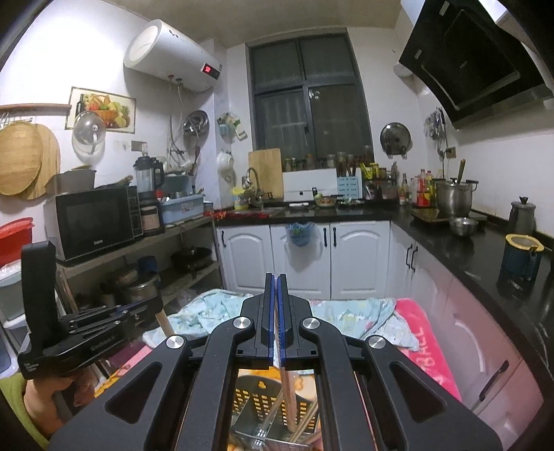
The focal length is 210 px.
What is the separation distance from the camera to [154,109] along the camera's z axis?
4.305 feet

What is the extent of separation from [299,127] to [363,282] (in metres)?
1.553

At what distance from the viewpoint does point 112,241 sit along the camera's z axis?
751 millimetres

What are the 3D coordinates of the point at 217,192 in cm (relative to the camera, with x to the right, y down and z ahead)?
(-51.2, -31.8, 183.1)

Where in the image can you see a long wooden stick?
(288, 392)

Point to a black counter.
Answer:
[460, 256]

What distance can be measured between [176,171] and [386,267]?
5.371ft

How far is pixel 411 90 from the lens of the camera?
4.541ft

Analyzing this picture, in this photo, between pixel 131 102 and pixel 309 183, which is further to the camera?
pixel 309 183

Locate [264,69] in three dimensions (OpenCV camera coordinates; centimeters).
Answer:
(-12.1, -176.7, 188.7)

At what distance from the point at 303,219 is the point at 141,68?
64.63 inches

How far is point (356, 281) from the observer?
139.5cm

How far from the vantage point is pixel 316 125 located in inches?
73.89

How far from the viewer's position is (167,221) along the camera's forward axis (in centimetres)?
118.7

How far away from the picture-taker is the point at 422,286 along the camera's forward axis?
706 millimetres

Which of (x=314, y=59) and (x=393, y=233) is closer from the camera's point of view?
(x=393, y=233)

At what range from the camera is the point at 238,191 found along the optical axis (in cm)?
198.0

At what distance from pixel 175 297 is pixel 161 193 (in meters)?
0.647

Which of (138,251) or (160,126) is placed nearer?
(138,251)
